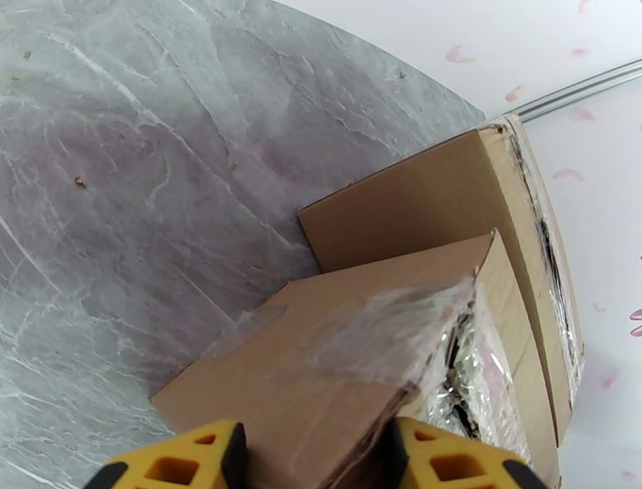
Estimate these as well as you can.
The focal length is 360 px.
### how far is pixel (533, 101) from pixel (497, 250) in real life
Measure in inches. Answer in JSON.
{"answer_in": 29.3}

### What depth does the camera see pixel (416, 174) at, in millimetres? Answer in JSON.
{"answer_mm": 202}

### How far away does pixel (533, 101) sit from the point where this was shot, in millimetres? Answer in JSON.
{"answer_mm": 662}

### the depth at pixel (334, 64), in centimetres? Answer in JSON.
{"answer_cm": 38.0}

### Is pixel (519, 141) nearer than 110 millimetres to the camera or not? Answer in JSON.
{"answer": false}

